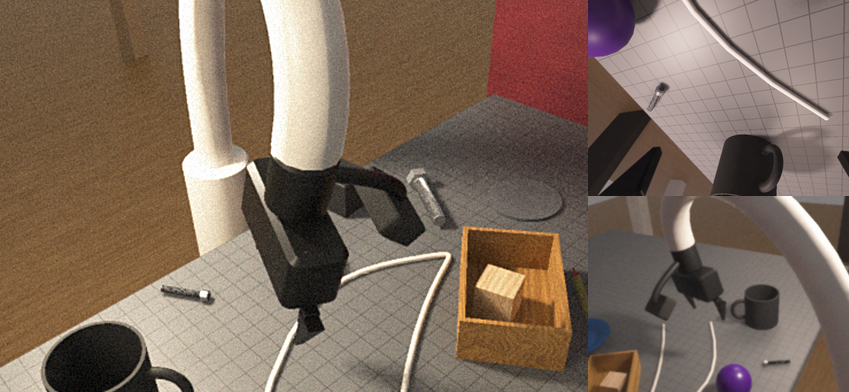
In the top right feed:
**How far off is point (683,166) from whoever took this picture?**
253.6cm

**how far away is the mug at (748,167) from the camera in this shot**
21.3cm

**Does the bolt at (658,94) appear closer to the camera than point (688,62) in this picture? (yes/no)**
No

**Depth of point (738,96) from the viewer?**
20.3cm

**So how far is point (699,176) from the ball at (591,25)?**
280.8cm

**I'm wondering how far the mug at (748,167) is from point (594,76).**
183.9cm

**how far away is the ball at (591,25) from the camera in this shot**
11.8cm

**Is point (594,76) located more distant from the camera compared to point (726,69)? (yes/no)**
Yes

